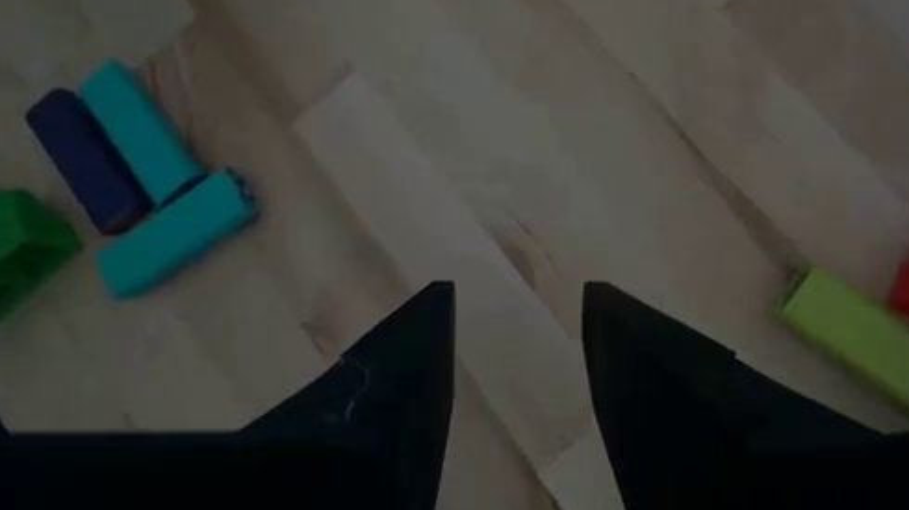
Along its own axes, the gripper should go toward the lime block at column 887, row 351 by 14.5 cm right and 7.4 cm down.
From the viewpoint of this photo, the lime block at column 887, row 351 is 22.0 cm away.
